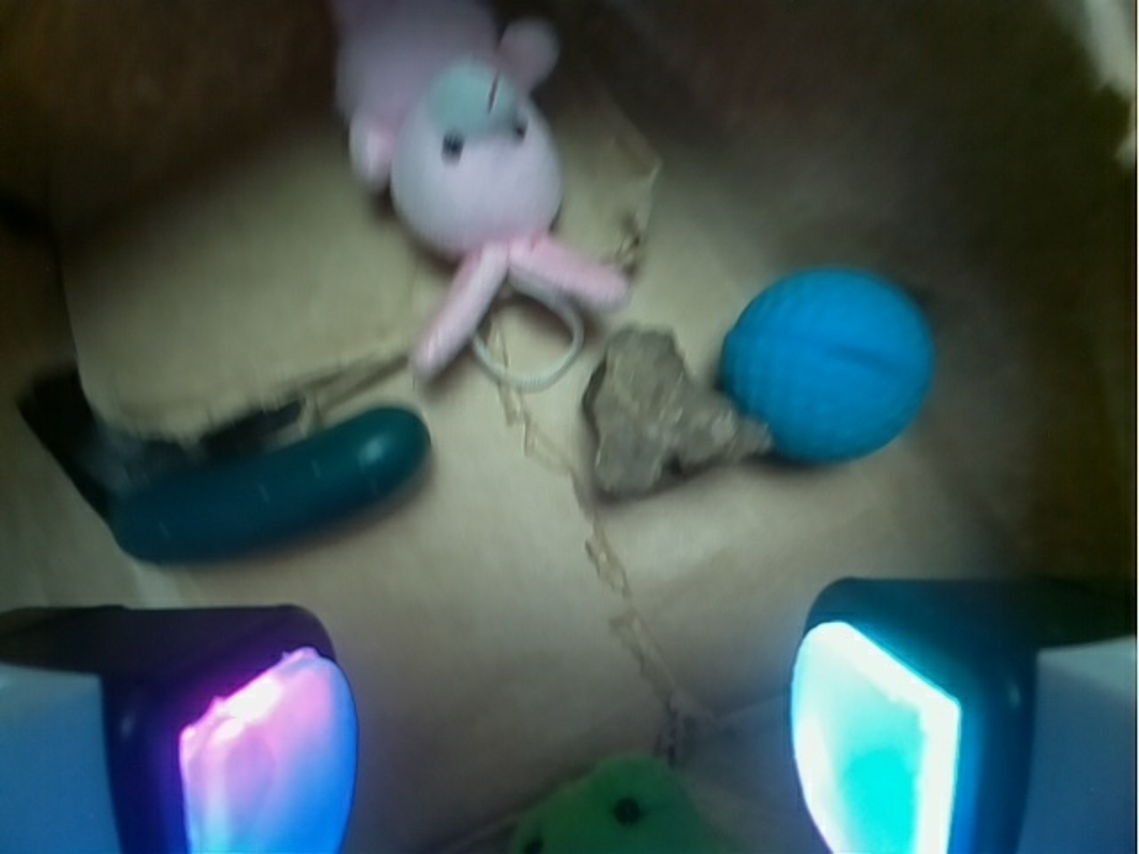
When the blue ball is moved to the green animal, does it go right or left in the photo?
left
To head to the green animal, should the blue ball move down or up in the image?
down
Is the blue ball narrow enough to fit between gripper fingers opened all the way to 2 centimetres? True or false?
False.
